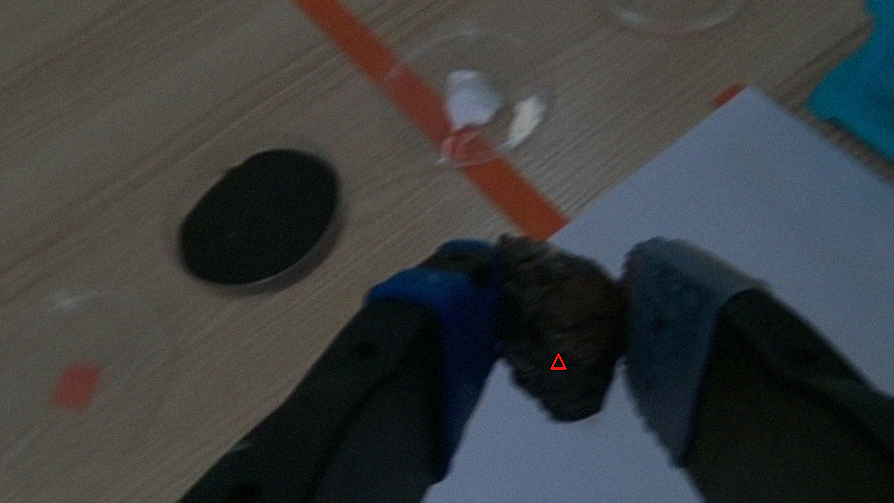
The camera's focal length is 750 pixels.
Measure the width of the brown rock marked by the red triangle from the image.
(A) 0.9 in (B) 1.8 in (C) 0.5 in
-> (A)
